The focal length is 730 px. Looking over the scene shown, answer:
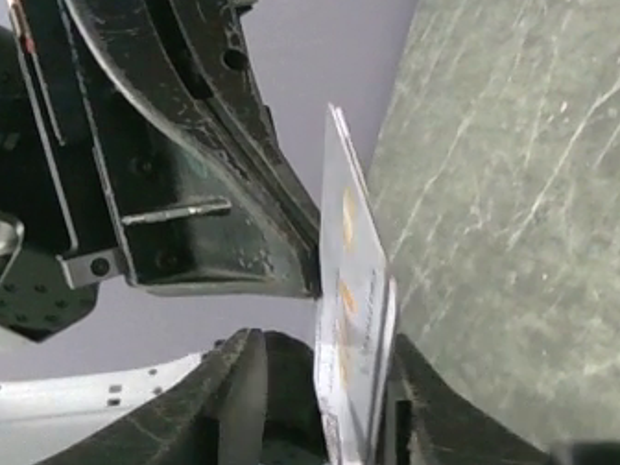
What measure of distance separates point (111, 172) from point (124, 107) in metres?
0.02

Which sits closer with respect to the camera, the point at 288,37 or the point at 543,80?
the point at 543,80

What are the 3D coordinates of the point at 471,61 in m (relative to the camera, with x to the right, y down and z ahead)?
(0.126, -0.133, 0.564)

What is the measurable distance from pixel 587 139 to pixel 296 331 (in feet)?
1.60

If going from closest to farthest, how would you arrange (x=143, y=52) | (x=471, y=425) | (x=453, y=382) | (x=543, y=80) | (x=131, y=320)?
(x=471, y=425)
(x=143, y=52)
(x=543, y=80)
(x=453, y=382)
(x=131, y=320)

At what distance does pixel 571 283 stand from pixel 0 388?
37.3 cm

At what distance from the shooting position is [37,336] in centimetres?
36.2

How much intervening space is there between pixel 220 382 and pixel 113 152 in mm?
123

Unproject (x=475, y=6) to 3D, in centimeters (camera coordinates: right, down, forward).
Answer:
(13.2, -18.0, 57.6)

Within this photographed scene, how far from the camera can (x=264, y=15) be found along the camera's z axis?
702 mm

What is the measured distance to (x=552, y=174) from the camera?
42.5cm

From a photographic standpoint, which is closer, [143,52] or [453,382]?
[143,52]

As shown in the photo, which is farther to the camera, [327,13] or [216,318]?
[216,318]

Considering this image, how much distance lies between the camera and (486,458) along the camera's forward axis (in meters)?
0.08

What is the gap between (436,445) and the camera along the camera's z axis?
83 millimetres

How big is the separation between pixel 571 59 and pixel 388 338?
36.9cm

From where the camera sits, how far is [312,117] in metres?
0.74

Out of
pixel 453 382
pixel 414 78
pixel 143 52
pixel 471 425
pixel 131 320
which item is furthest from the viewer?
pixel 131 320

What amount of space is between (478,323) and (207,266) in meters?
0.30

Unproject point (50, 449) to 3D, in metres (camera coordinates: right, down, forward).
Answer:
(-0.165, 0.138, 0.466)

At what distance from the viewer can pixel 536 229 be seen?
1.416ft

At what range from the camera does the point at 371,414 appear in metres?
0.12

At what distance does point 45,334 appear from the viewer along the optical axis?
360mm
